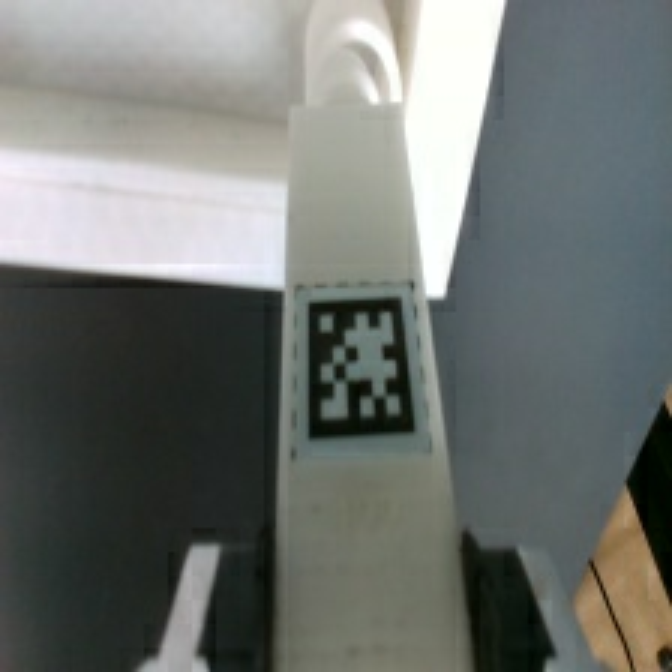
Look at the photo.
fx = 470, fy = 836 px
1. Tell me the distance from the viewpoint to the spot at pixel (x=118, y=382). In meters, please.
0.238 m
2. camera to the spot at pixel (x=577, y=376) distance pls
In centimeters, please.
26.0 cm
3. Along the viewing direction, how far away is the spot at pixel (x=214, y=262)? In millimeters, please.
181 mm
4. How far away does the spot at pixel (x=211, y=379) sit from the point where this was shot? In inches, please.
9.5 in
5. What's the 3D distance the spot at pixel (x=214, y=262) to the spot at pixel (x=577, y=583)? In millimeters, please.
294 mm
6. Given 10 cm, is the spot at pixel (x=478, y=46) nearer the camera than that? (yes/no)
no
